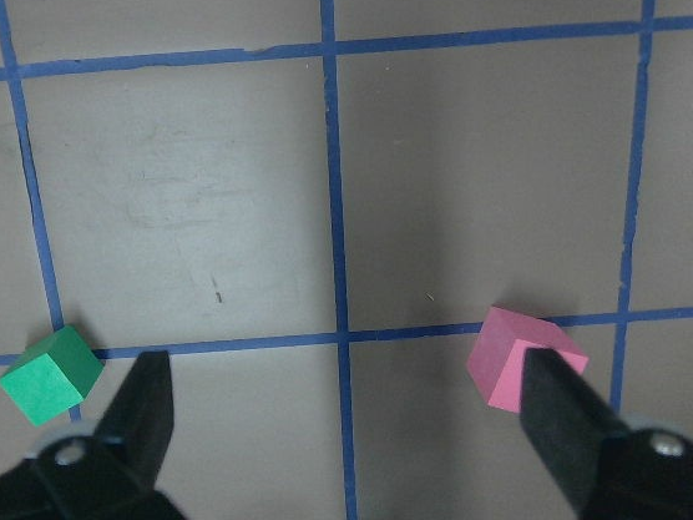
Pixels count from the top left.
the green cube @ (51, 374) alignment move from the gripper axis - left: 21.0 centimeters / down: 13.7 centimeters
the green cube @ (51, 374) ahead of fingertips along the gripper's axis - 25.9 centimeters
